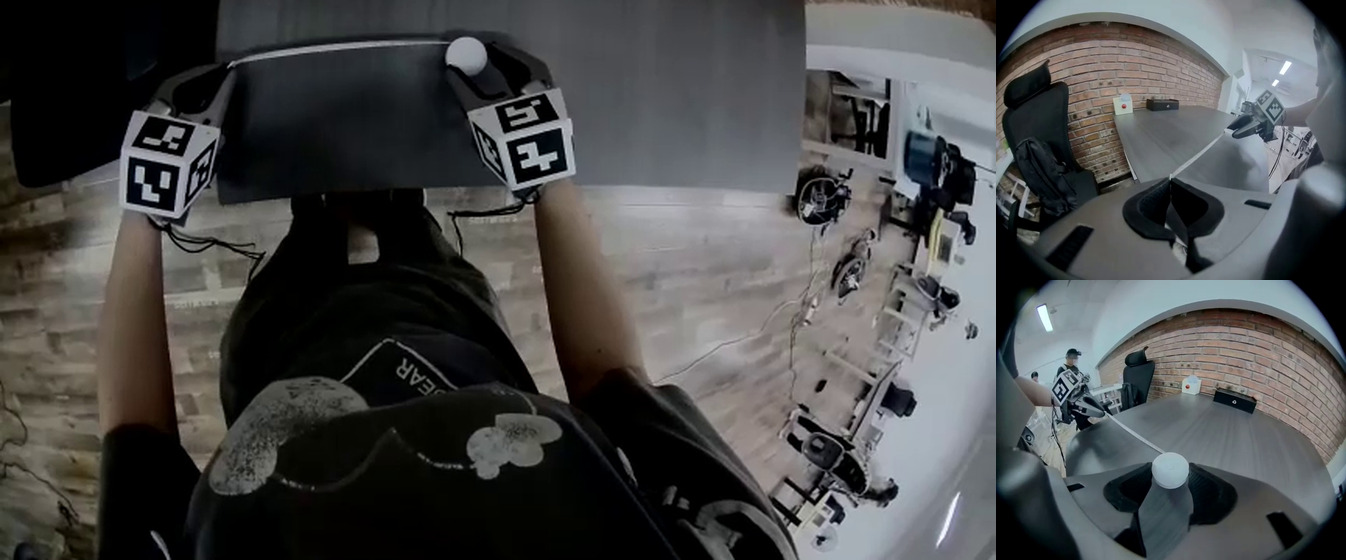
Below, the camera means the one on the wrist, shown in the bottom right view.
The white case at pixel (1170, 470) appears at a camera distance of 10 centimeters.
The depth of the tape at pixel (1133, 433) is 22 centimeters.
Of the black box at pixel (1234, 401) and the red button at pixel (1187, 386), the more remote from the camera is the red button.
